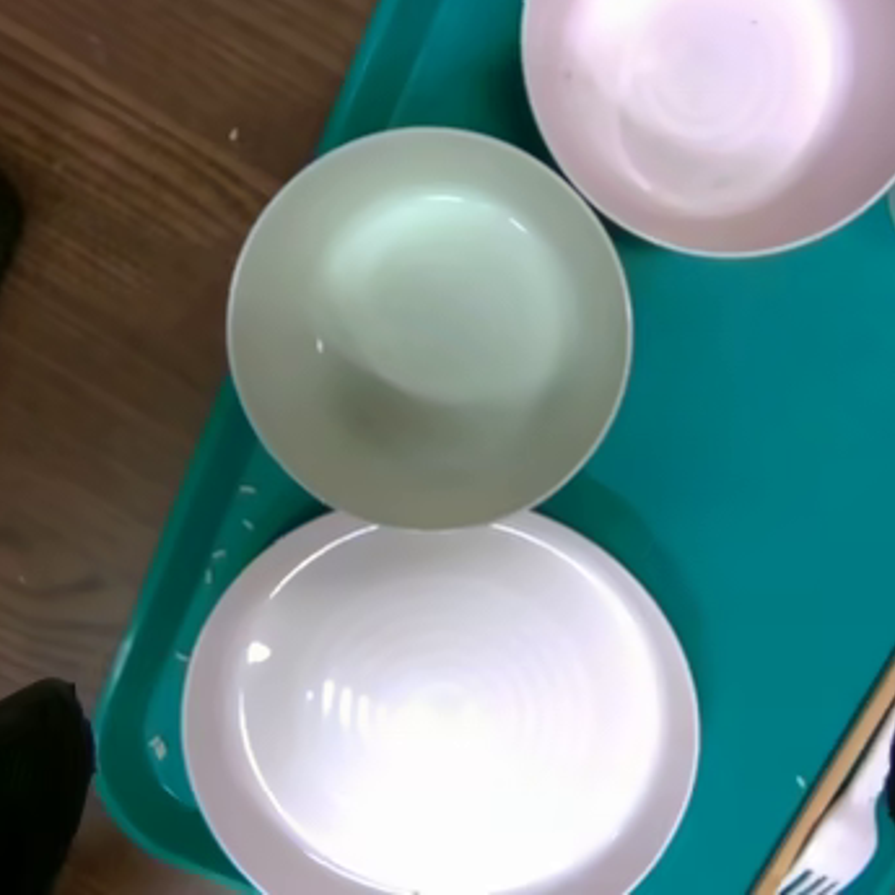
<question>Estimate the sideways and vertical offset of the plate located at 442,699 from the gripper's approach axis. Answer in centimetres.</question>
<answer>left by 1.9 centimeters, down by 15.9 centimeters</answer>
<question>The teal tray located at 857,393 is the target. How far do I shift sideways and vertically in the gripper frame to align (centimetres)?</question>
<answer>right by 12.8 centimeters, down by 4.6 centimeters</answer>
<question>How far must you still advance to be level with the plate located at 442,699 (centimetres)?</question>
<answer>17.0 centimeters</answer>
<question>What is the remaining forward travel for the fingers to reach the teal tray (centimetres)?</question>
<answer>20.1 centimeters</answer>
